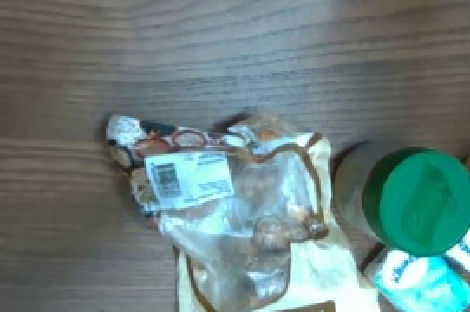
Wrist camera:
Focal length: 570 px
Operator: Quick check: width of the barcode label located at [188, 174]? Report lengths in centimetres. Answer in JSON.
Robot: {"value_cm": 5}
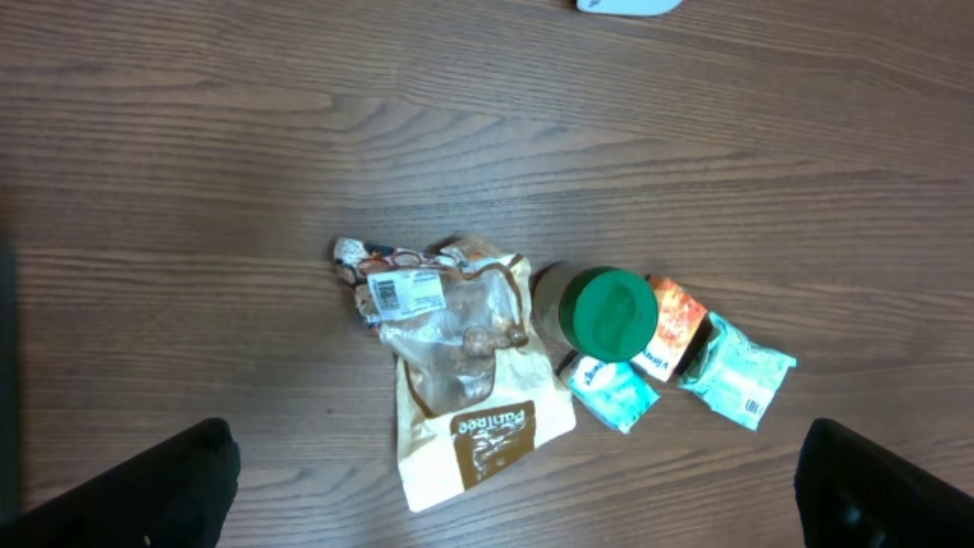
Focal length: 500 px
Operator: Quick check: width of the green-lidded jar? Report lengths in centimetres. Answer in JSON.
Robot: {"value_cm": 6}
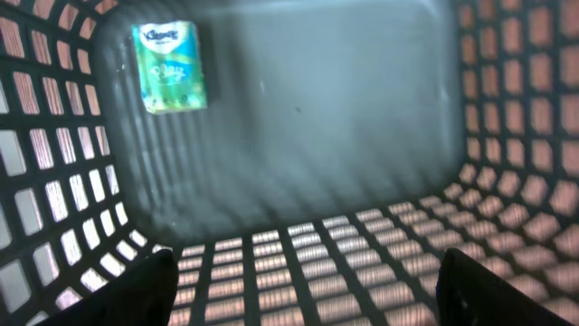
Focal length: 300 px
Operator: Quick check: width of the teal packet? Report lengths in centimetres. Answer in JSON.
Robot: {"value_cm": 5}
